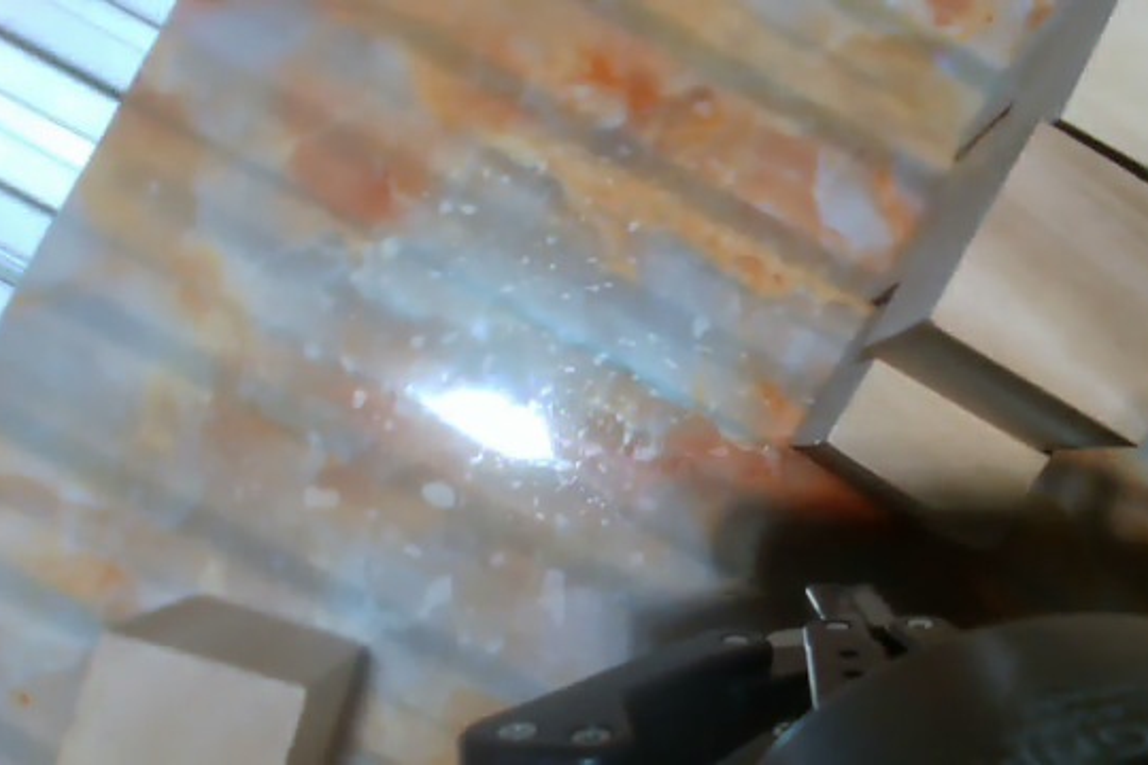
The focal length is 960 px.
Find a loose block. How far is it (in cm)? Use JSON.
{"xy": [194, 691], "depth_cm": 26.3}
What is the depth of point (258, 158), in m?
0.335
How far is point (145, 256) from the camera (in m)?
0.330
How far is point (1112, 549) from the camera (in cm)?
35.1
